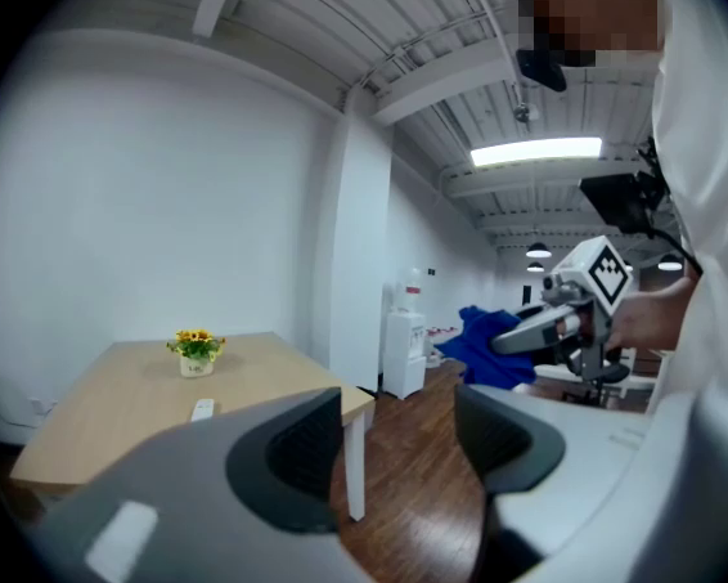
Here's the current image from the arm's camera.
In this picture, how far from the camera is pixel (427, 395) (feet)? A rough figure will do. Digits only. -> 5
I'd like the distance from the camera to pixel (219, 270). [feet] A rough figure will do. Digits only. -> 3
From the camera, how far is pixel (286, 312) (feet)? A rough figure will do. Digits only. -> 4
What distance is pixel (461, 461) from the camera at (feet)? A rough figure will do. Digits only. -> 3
For this image, determine the depth of pixel (434, 391). [feet] A rough figure will do. Digits only. -> 6
how far apart pixel (219, 270) and pixel (450, 140)
[feet] A rough figure will do. Digits only. -> 8
What's the distance from my viewpoint to pixel (450, 140) (feet)? A rough figure will do. Digits only. -> 6
